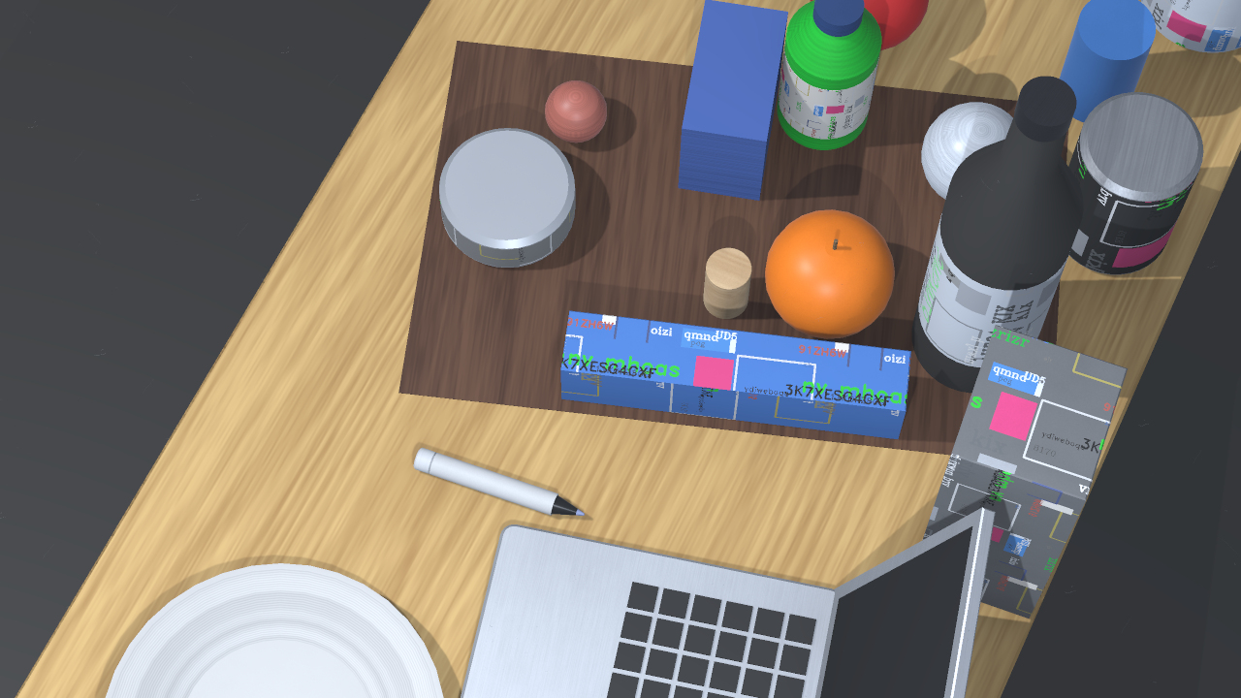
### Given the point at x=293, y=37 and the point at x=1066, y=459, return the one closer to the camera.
the point at x=1066, y=459

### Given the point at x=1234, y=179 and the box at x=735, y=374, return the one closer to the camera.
the box at x=735, y=374

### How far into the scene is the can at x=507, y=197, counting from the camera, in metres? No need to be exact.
1.6 meters

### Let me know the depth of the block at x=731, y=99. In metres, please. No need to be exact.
1.6 meters

